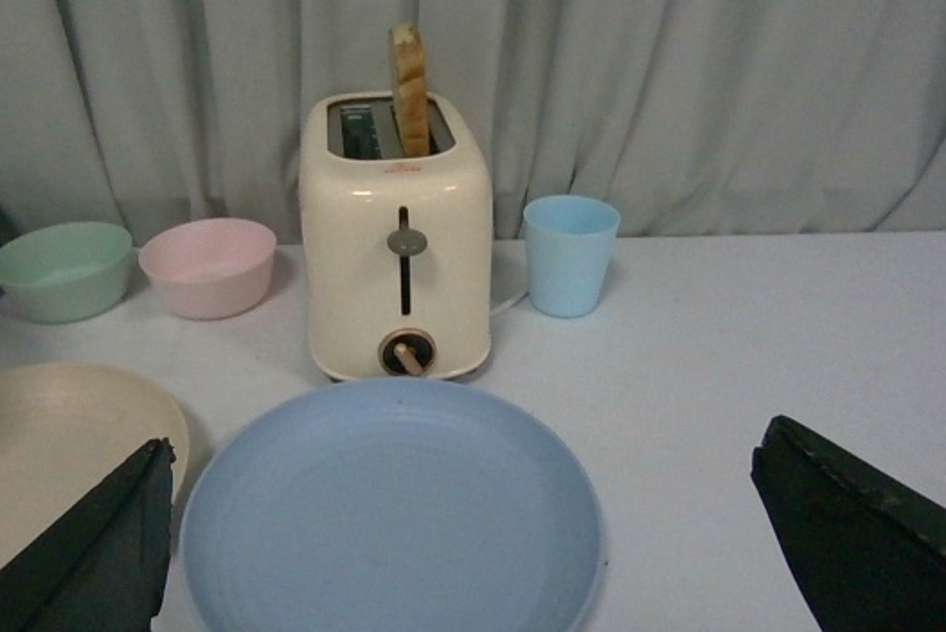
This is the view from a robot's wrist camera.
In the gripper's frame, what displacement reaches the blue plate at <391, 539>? 2 millimeters to the left, then 254 millimeters down, then 198 millimeters forward.
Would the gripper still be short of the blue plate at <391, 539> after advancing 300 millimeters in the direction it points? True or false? False.
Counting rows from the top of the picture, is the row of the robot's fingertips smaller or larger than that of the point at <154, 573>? Smaller.
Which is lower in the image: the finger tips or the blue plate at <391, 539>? The blue plate at <391, 539>.
